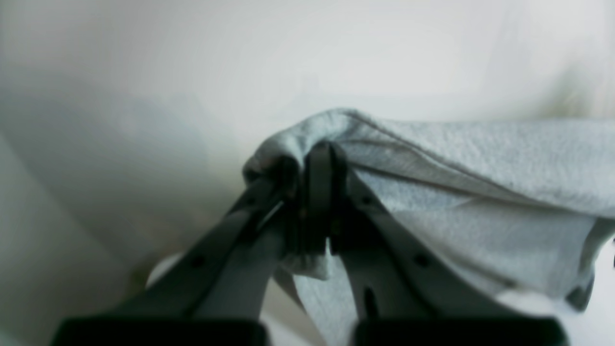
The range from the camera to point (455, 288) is 5.6cm.
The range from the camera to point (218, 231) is 7.2cm.
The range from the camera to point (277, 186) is 9.8cm.
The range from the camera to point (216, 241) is 6.9cm.
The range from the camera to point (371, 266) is 7.8cm.
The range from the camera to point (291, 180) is 9.9cm.
